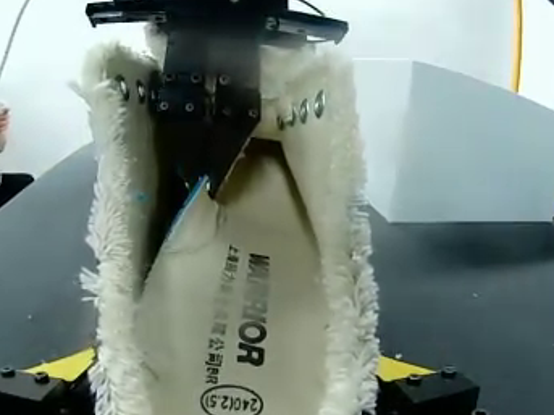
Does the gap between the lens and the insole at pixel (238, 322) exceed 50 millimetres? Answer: yes
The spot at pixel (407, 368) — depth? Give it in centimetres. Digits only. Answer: 8.7
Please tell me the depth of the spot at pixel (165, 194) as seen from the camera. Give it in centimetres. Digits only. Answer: 13.7
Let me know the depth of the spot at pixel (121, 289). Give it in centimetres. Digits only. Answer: 8.4
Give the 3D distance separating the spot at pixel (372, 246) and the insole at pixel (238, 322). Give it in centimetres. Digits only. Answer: 16.8
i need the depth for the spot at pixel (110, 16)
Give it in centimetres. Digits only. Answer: 14.4
